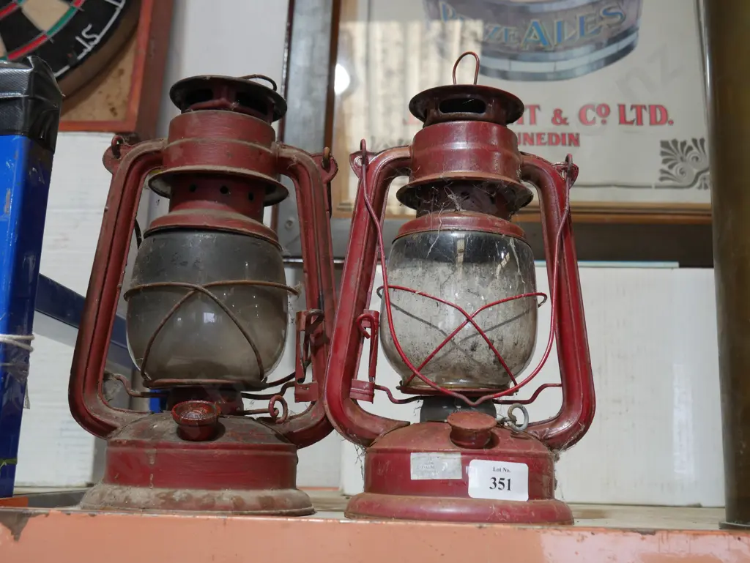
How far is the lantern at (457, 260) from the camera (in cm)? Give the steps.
Edge pixels: (472, 52), (472, 523)
Physical size ≈ 30.3 cm
Apparent size = 523 − 52 = 471 px
Focal length ≈ 870 px
Depth = focal length × physical size / apparent size = 870 × 30.3 / 471 = 56.0 cm
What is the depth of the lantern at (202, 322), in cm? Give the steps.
Edge pixels: (207, 75), (196, 512)
Physical size ≈ 28.5 cm
Apparent size = √((207 − 196)² + (512 − 75)²) = 437 px
Depth = focal length × physical size / apparent size = 870 × 28.5 / 437 = 56.7 cm
